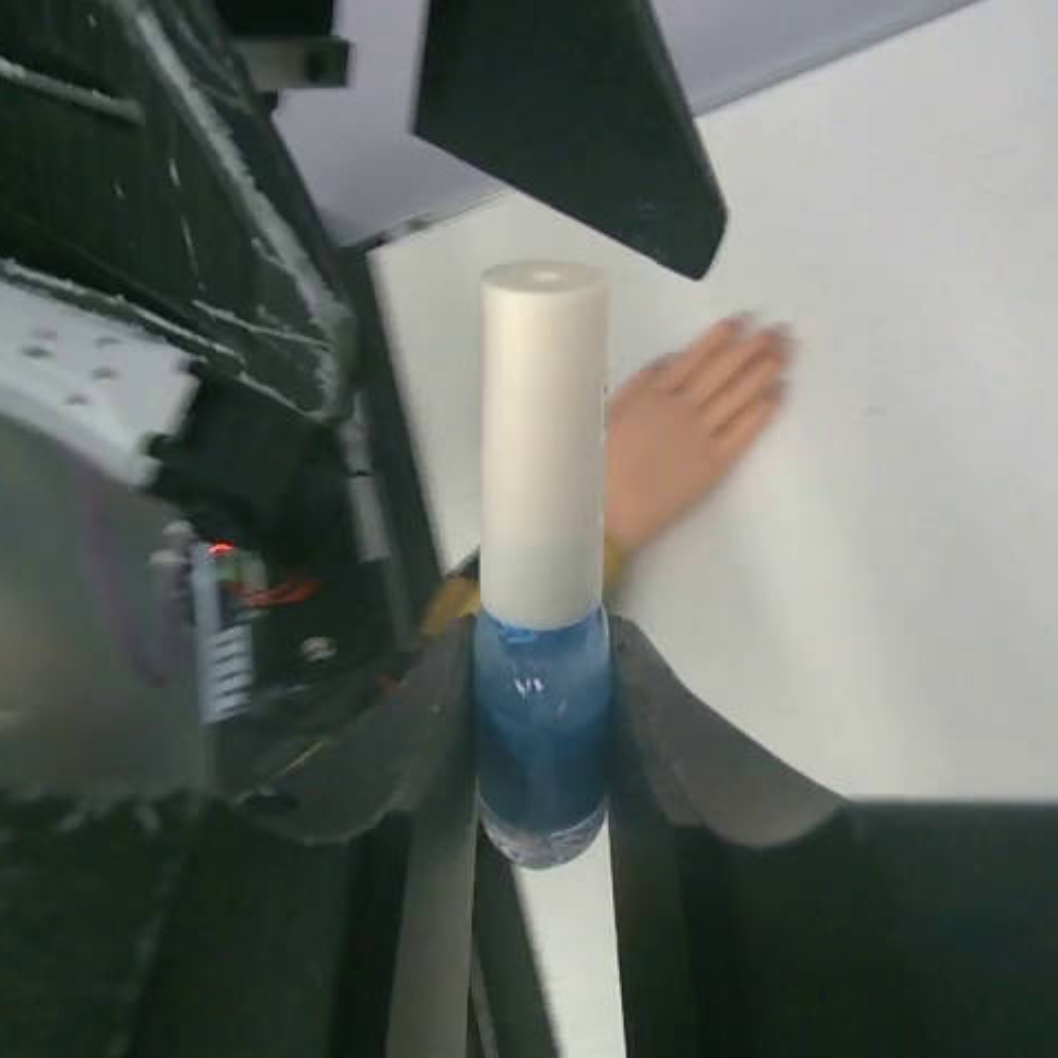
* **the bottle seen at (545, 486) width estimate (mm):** 16
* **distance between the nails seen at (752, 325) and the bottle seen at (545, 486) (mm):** 480
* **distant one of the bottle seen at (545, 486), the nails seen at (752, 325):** nails
